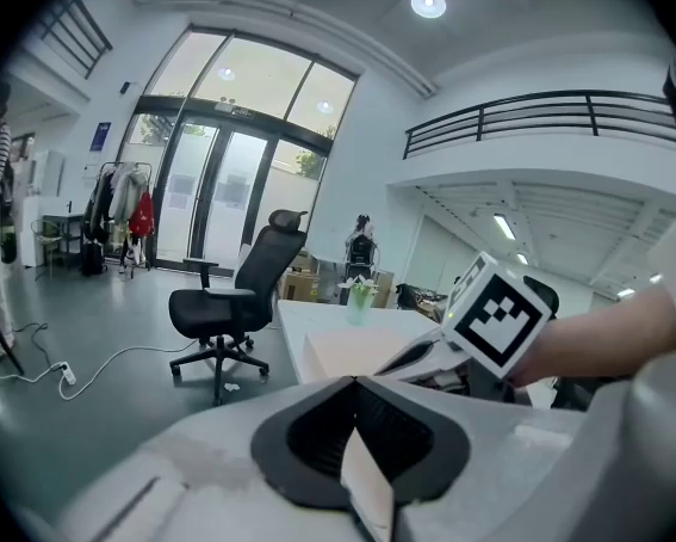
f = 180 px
the spot at (261, 176) distance from viewpoint	260 cm.
shallower of the spot at (494, 165) and the spot at (496, 248)	The spot at (494, 165).
depth of the spot at (235, 254)	275 cm.
the spot at (212, 382) z-depth	89 cm.
the spot at (312, 359) z-depth	28 cm.
Euclidean distance the spot at (405, 125) to the spot at (496, 248)	452 cm.
the spot at (405, 125) camera depth	293 cm.
the spot at (494, 165) ↔ the spot at (235, 254) distance	374 cm.
